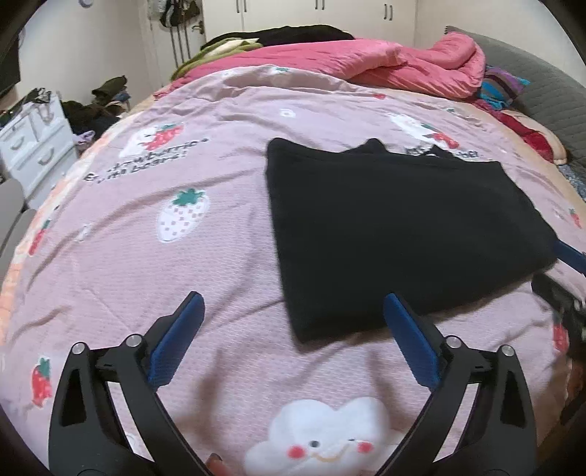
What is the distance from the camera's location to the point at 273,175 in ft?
0.777

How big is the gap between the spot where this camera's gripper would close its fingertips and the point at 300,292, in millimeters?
27

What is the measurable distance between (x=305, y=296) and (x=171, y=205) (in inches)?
7.19

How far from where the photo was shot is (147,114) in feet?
1.465

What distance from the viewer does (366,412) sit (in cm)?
10.4

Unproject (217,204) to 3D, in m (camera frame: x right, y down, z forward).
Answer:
(-0.080, -0.030, 0.230)

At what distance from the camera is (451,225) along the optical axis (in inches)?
7.75

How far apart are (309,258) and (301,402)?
0.104 m

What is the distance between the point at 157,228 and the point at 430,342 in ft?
0.810

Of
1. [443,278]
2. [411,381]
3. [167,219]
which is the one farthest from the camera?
[167,219]

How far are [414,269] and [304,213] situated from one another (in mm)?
107

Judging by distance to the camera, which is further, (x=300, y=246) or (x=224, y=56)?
(x=224, y=56)

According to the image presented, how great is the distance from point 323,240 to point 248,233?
0.231 ft

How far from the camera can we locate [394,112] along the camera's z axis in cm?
44.4

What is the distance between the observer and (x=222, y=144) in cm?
31.3

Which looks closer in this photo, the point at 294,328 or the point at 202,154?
the point at 294,328

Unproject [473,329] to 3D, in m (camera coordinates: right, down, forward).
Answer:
(0.159, 0.085, 0.137)

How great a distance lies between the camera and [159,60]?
1951 mm

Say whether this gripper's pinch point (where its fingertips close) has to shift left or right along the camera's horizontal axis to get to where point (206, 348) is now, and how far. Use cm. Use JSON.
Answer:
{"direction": "left", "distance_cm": 6.0}

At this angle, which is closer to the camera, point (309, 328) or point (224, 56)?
point (309, 328)

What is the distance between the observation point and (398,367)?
0.408ft

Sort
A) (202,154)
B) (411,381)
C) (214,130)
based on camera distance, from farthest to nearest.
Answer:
1. (214,130)
2. (202,154)
3. (411,381)

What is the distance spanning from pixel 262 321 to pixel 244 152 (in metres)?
0.230

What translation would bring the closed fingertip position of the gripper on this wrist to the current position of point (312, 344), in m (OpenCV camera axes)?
(0.014, 0.042, 0.011)

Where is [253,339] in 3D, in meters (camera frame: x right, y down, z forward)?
(-0.027, 0.074, 0.142)

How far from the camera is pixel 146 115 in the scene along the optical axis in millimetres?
444

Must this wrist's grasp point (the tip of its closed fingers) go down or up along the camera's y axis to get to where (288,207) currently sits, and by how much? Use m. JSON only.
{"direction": "up", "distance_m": 0.058}
